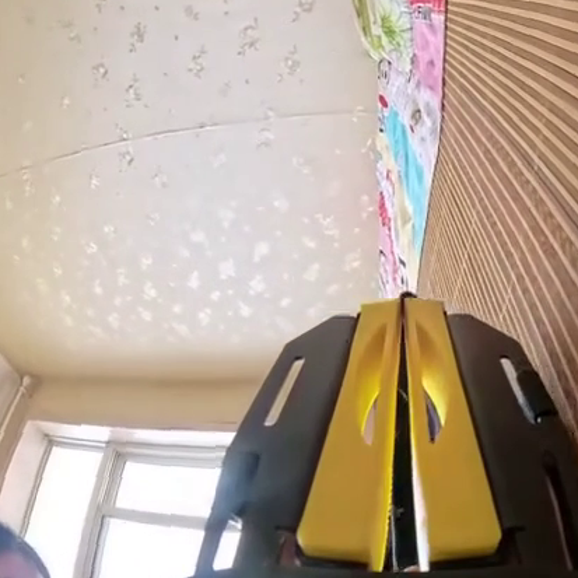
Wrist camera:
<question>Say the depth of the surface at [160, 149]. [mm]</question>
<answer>1232 millimeters</answer>
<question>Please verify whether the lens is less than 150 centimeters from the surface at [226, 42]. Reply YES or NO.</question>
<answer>YES</answer>
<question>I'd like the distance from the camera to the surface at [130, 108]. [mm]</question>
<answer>1148 millimeters</answer>
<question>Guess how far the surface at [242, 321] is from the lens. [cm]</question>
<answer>174.3 centimeters</answer>
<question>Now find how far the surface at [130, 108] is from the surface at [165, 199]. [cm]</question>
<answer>33.2 centimeters</answer>
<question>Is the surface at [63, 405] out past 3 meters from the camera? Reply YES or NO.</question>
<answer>NO</answer>
